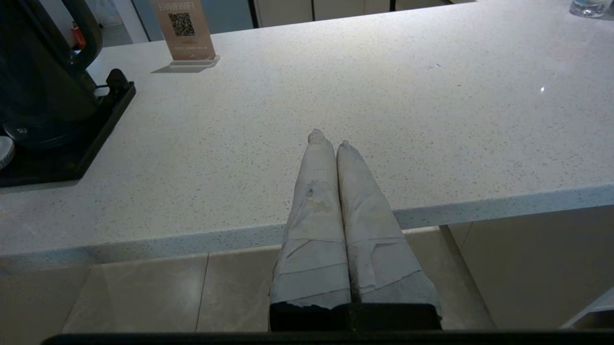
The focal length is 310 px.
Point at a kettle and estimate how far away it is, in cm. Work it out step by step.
Pixel: (50, 103)
Endpoints: (51, 18), (51, 148)
Apparent size = 148 − 18 = 130 px
Actual size ≈ 17.8 cm
Depth = focal length × actual size ÷ apparent size = 310 × 17.8 ÷ 130 = 42.4 cm
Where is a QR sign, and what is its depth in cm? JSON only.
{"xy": [180, 18], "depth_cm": 58.1}
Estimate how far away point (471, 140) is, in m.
0.389
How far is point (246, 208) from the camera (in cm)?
34.2
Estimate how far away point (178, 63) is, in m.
0.643
